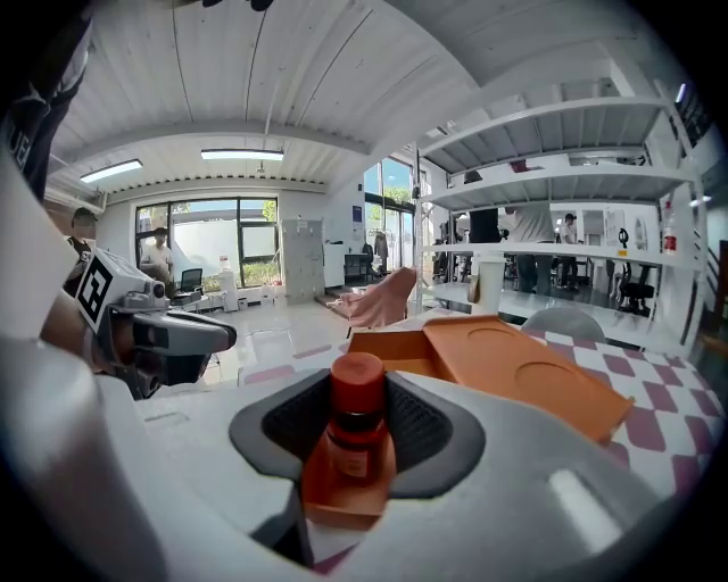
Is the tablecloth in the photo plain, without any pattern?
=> No, it is checkered.
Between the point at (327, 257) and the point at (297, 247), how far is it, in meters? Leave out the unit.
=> 0.72
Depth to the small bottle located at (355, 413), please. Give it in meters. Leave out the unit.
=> 0.08
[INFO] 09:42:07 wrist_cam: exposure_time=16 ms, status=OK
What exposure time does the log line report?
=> The log line reports an exposure time of 16 ms.
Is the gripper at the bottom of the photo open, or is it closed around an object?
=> The gripper appears to be closed around a small bottle.
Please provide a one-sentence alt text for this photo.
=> A wide-angle wrist view shows a gripper at a small bottle with an orange-red cap, beside an orange box on a checkered tablecloth in a bright workspace.
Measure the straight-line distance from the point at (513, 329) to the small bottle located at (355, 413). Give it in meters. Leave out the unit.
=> 0.27
